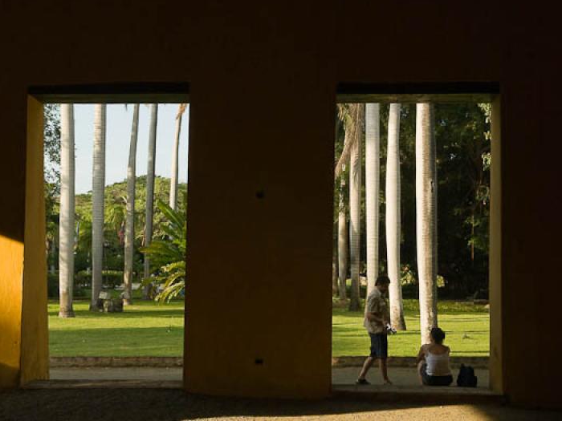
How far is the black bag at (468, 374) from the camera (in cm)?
806.2
